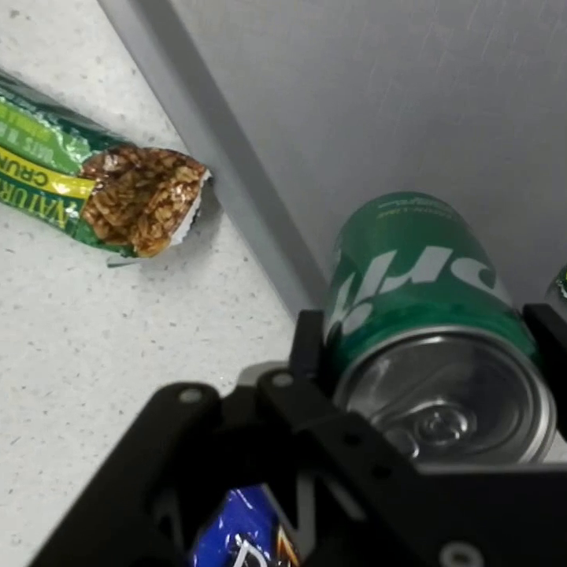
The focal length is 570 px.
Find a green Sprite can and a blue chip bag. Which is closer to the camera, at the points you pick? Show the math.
Green Sprite can: pixel (429, 341), depth: about 13.4 cm
Blue chip bag: pixel (244, 540), depth: about 26.3 cm
Compare the depths: 13.4 < 26.3
Answer: green Sprite can
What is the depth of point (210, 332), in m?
0.264
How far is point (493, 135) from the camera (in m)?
0.238
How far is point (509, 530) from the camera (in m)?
0.082
